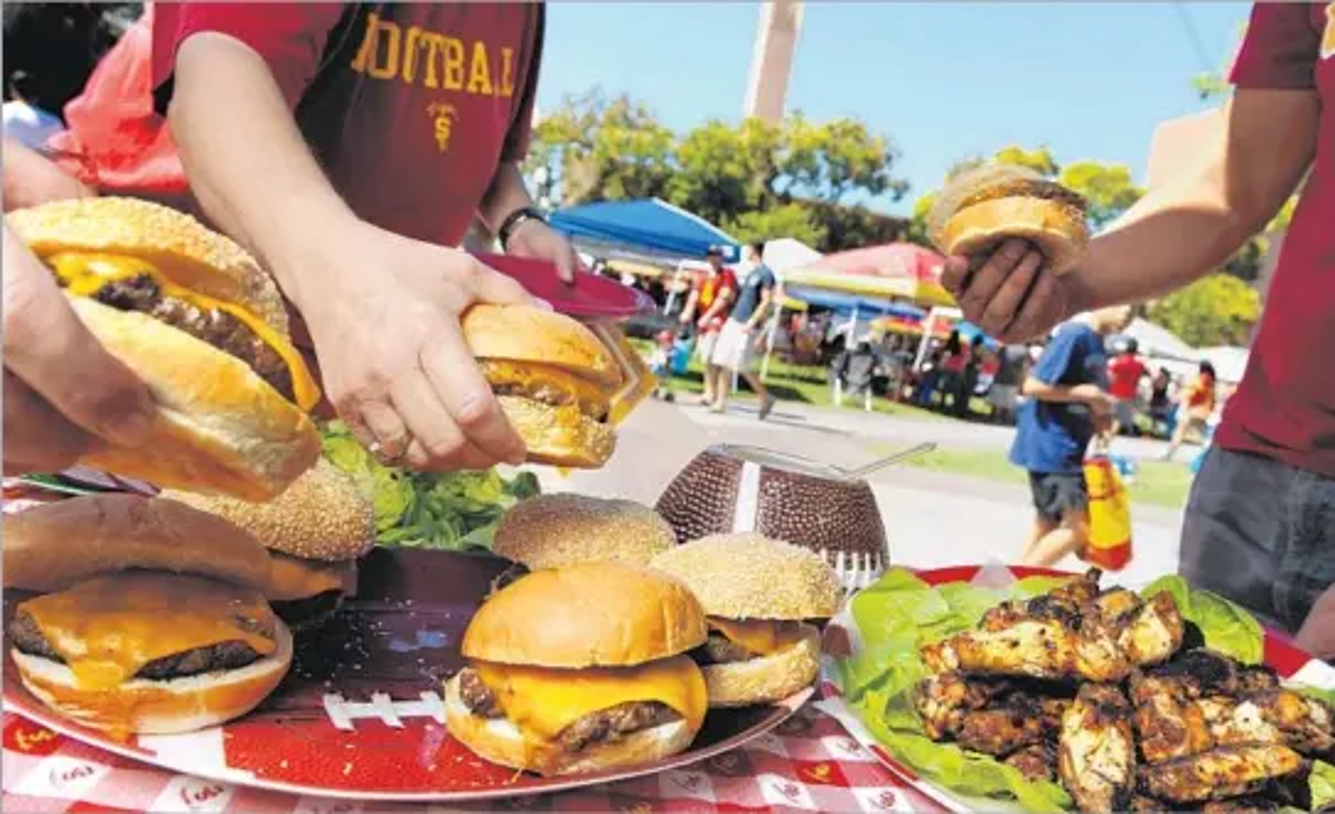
real distance the beef patty at x=153, y=667 to the melted cheese slice at x=126, y=269: 157 millimeters
range to the melted cheese slice at x=126, y=269: 596 millimeters
the spot at x=601, y=603 vs the spot at x=28, y=350 depth delta: 161 millimeters
the burger bottom bun at x=158, y=694 distance to camera: 606 millimeters
camera-to-beef patty at x=153, y=667 distance: 617 millimeters
